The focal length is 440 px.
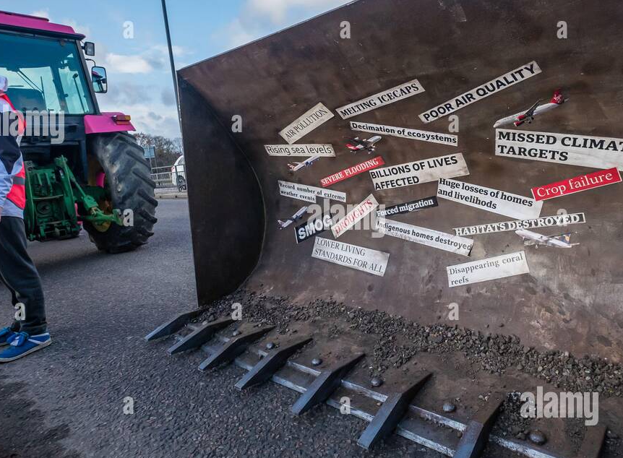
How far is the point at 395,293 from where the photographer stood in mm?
2285

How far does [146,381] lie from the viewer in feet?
6.99

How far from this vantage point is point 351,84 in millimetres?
2135

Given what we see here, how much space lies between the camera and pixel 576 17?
1.42m

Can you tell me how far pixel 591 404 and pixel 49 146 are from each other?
5.83 metres

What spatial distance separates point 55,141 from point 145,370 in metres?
4.10

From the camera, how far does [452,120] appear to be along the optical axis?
6.44 feet

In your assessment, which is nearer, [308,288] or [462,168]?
[462,168]

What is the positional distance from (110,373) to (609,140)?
2.50 metres

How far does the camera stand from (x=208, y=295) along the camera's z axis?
2835 mm

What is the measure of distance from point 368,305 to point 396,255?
1.02 ft

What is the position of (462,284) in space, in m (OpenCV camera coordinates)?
(0.74, 0.27, 2.06)

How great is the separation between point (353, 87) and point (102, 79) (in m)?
5.14

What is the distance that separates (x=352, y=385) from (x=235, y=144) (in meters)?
1.82

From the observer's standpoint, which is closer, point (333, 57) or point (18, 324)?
point (333, 57)

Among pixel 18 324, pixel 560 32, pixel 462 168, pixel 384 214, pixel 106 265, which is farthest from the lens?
pixel 106 265

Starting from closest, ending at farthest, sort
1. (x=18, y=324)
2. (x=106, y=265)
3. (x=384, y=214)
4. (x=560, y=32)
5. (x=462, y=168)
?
(x=560, y=32) < (x=462, y=168) < (x=384, y=214) < (x=18, y=324) < (x=106, y=265)

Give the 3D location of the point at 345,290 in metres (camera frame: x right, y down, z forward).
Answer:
(0.20, 0.36, 2.49)

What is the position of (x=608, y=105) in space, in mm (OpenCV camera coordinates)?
(1100, -455, 1554)

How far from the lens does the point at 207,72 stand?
102 inches

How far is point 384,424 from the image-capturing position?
1.45m

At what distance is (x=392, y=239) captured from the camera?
2.39 metres

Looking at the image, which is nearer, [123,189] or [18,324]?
[18,324]
